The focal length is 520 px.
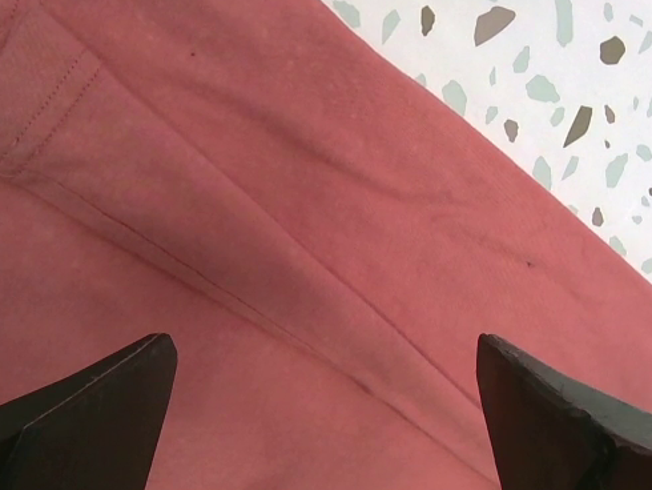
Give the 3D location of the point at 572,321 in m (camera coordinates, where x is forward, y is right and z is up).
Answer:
(0.282, 0.138, -0.043)

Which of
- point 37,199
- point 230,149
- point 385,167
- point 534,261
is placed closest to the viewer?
point 37,199

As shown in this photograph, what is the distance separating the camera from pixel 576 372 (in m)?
0.288

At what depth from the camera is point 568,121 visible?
0.265m

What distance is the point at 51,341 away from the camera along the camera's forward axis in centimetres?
18.9

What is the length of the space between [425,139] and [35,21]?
154 mm

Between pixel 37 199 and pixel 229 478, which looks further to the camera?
pixel 229 478

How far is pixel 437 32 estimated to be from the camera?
23.1 centimetres

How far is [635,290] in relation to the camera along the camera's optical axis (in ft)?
0.977

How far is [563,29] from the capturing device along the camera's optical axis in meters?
0.257

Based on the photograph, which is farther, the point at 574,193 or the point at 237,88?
the point at 574,193

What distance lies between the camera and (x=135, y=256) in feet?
0.644

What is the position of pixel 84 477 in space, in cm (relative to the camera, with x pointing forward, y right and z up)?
(9.8, -4.5, -4.4)

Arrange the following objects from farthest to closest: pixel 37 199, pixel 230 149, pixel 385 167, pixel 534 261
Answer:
pixel 534 261 → pixel 385 167 → pixel 230 149 → pixel 37 199

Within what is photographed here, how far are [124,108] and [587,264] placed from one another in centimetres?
24.3

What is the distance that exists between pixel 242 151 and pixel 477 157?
11.2cm

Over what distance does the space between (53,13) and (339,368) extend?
17.4cm

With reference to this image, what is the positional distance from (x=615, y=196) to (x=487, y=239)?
0.092 m

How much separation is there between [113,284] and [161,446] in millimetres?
69

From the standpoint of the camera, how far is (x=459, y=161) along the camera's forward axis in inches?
9.52

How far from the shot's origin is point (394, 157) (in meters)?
0.229

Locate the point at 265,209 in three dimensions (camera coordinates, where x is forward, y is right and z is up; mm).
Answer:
(210, -24, 14)
